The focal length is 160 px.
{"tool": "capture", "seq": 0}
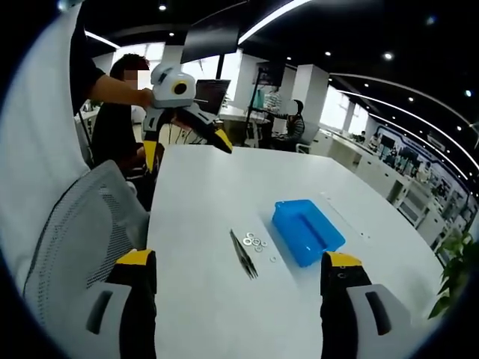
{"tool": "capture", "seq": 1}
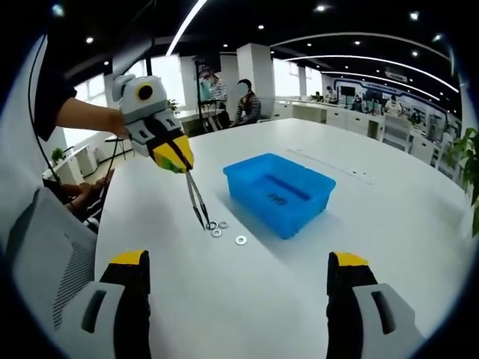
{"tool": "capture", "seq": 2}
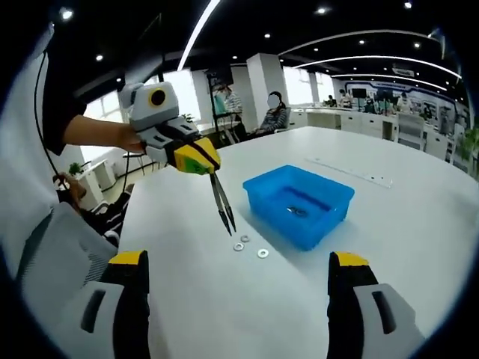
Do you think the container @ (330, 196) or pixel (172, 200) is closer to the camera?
When the container @ (330, 196) and pixel (172, 200) are compared by distance to the camera, the closer is the container @ (330, 196).
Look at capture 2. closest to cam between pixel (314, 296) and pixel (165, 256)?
Out of pixel (314, 296) and pixel (165, 256), closest to the camera is pixel (314, 296).
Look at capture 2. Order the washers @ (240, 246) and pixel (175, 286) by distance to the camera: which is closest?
Between pixel (175, 286) and the washers @ (240, 246), the nearer to the camera turns out to be pixel (175, 286).
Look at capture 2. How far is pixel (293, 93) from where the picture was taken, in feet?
The distance between the lens and pixel (293, 93) is 15.3 ft.
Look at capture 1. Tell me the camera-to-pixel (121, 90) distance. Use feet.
Pixel (121, 90) appears at a camera distance of 0.5 ft.
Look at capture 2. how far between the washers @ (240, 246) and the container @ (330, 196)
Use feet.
In the real scene, the washers @ (240, 246) and the container @ (330, 196) are separated by 0.6 ft, point to point.
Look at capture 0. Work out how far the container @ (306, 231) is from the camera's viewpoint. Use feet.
The camera sees the container @ (306, 231) at a depth of 1.2 ft.
